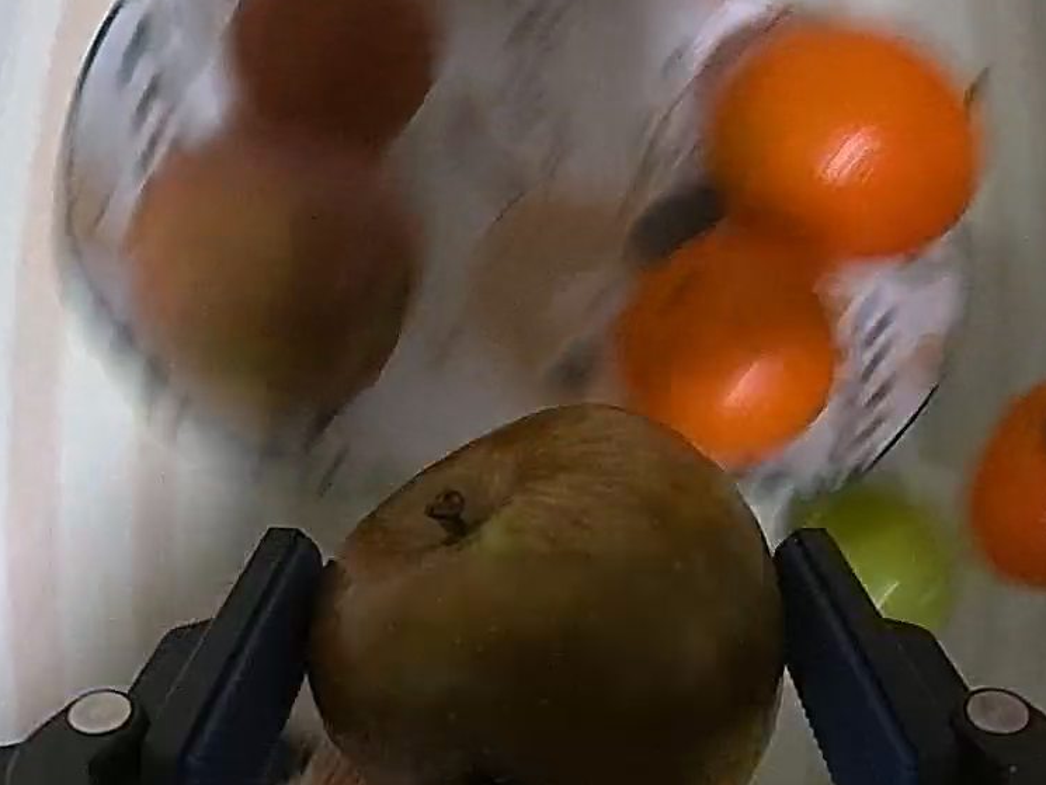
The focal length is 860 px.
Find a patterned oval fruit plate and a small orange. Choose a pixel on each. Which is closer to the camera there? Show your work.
Patterned oval fruit plate: at (548, 162), depth ~ 26.0 cm
Small orange: at (719, 332), depth ~ 21.2 cm
Comparison: 21.2 < 26.0
Closer to the camera: small orange
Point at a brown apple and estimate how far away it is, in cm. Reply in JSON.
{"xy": [548, 631], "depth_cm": 8.5}
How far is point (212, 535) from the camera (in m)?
0.23
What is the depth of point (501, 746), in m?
0.08
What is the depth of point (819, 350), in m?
0.22
